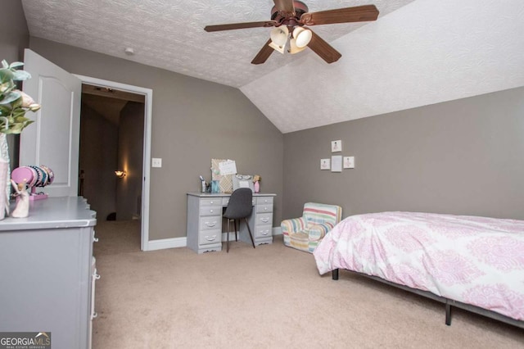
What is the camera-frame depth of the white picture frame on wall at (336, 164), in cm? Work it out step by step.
Opposite edges: (336, 155), (336, 172)
Actual size across the line of sight ~ 24.3 cm
Size in pixels = 172 - 155 = 17 px
Focal length ~ 280 px
Depth = focal length * actual size / size in pixels = 280 * 24.3 / 17 = 400.2 cm
